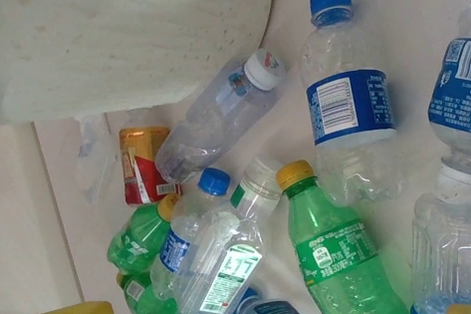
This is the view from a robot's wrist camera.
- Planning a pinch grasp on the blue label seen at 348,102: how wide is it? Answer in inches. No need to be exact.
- Roughly 2 inches
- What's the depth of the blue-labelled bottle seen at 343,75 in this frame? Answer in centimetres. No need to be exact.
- Roughly 26 centimetres
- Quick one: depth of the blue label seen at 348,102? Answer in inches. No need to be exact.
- Roughly 10 inches
